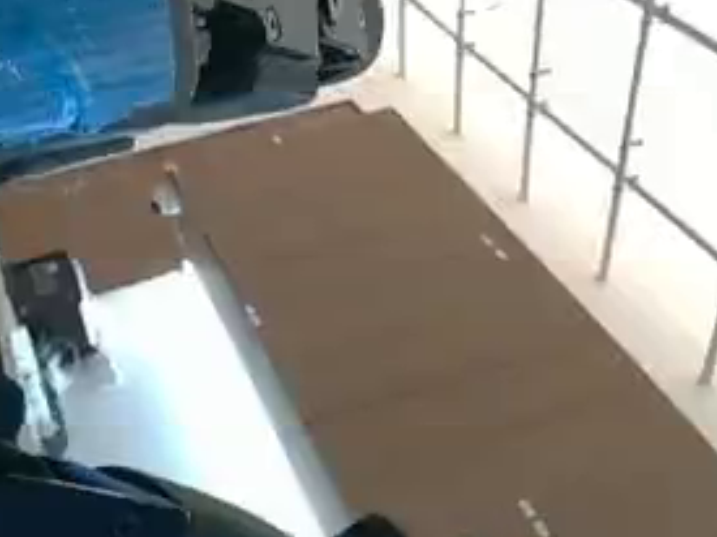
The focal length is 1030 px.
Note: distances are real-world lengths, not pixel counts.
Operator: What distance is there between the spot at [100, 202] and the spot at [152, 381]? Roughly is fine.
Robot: 0.8 meters or so.
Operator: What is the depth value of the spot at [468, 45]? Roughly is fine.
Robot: Looks like 4.0 meters.
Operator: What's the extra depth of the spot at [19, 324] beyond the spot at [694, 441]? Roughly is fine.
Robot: Depth difference is 0.5 meters.
